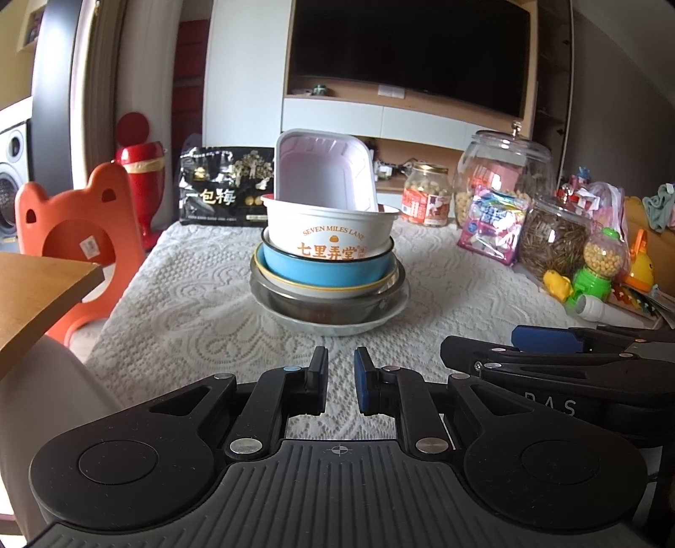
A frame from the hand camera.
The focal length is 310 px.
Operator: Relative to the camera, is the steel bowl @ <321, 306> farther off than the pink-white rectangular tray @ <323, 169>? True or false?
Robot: false
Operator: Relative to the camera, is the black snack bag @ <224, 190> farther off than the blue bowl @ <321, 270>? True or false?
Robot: true
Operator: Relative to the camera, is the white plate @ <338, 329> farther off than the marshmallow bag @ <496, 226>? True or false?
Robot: false
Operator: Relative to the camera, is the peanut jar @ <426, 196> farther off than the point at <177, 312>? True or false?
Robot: true
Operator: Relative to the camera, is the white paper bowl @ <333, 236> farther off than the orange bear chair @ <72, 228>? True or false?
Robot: false
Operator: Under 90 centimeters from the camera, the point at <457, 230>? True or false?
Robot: true
